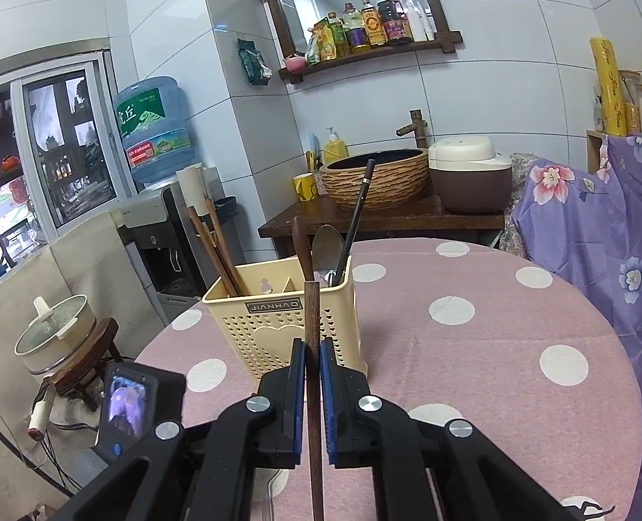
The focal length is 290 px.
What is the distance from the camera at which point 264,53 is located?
1.01 meters

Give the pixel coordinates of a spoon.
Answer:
(326, 251)

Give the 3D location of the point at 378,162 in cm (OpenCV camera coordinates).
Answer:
(22.6, -38.3, 109.2)

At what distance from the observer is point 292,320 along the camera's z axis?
25.7 cm

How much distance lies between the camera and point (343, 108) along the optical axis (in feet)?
3.71

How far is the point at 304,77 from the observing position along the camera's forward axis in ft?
3.65

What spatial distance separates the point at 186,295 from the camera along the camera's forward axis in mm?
1036

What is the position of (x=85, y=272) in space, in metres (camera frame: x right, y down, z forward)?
(-0.871, 0.034, 0.832)

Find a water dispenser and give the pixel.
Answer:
(158, 231)

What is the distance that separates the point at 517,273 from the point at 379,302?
257 millimetres

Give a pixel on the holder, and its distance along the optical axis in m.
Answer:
(282, 327), 0.263 m

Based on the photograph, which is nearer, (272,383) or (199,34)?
(272,383)

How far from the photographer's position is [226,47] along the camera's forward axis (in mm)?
820

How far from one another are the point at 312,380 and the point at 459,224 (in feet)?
2.37

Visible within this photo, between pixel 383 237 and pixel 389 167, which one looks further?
pixel 383 237

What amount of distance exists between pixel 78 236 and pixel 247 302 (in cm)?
100.7

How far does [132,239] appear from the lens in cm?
100.9

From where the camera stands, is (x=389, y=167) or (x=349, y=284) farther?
(x=389, y=167)

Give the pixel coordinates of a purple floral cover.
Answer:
(622, 251)

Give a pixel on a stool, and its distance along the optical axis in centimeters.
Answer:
(82, 359), 44.7 centimeters

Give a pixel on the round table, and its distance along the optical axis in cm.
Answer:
(501, 327), 33.7 cm

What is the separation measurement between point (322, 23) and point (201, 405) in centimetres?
128.8

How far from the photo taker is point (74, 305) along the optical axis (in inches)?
24.76
